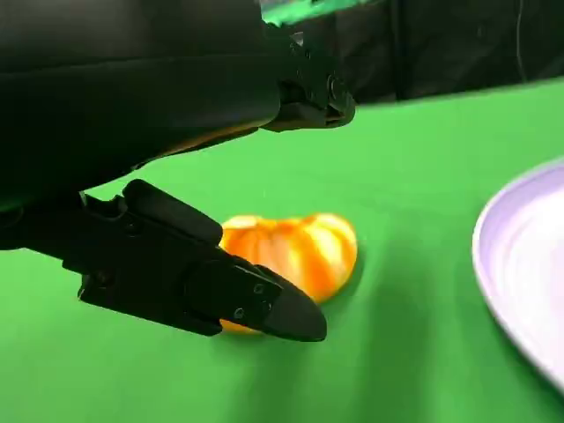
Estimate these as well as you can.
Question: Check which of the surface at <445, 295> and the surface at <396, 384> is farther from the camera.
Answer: The surface at <445, 295>.

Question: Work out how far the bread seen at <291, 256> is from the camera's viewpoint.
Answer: Approx. 18.8 cm.

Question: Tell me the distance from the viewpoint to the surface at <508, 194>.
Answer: Approx. 19.8 cm.

